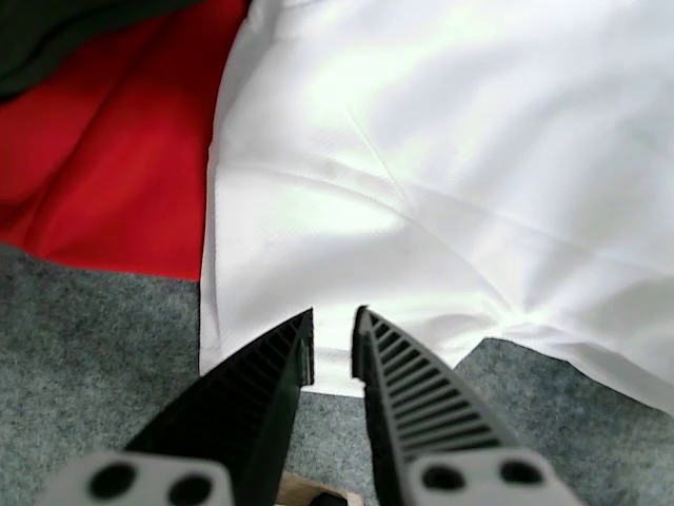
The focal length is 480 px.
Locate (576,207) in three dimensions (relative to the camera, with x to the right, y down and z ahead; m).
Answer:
(0.094, -0.016, 0.183)

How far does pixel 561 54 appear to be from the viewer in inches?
6.59

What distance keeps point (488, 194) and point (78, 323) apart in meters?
0.176

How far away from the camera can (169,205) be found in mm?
179

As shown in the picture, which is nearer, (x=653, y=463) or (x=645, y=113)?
(x=645, y=113)

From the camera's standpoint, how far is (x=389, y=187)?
0.181 m

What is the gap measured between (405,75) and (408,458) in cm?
13.0

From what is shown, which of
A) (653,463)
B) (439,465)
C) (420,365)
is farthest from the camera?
(653,463)

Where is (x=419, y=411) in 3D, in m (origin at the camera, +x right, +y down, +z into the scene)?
(0.017, 0.031, 0.090)

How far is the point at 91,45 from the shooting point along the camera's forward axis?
162mm

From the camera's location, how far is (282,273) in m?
0.194

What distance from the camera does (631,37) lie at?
16.5 cm

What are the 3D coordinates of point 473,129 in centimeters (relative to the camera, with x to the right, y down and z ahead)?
(5.3, -4.4, 17.5)

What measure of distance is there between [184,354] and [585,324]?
0.170 meters

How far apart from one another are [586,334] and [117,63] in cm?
20.6

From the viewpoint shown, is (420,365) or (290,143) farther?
(290,143)

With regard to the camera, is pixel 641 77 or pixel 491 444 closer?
pixel 491 444

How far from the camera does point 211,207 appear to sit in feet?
0.591

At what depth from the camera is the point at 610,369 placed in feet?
0.702

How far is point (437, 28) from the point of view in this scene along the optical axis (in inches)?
6.31

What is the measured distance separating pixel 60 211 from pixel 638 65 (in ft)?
0.692

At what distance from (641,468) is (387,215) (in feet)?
0.627

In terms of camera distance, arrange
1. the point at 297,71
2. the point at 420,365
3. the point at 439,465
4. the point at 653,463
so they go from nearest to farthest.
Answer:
1. the point at 439,465
2. the point at 420,365
3. the point at 297,71
4. the point at 653,463
